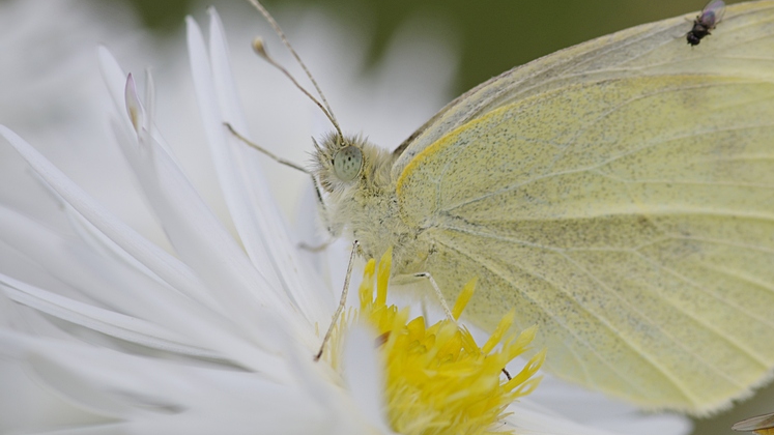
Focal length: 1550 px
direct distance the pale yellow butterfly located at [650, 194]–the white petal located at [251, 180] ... 2.0 cm
